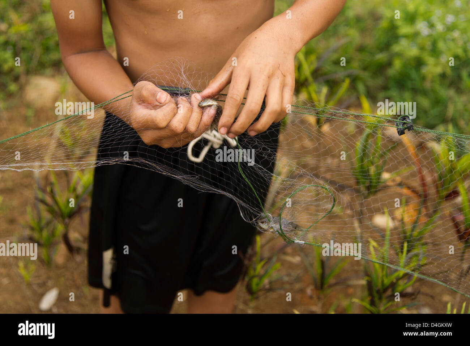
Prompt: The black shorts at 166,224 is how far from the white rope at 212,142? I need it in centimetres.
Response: 15.4 centimeters

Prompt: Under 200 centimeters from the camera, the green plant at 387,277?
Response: yes

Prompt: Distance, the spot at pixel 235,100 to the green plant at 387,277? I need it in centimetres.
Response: 52.4 centimeters

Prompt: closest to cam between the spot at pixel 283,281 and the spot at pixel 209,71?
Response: the spot at pixel 209,71

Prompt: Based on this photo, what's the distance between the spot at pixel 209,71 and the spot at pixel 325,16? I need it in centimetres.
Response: 18.6 centimeters

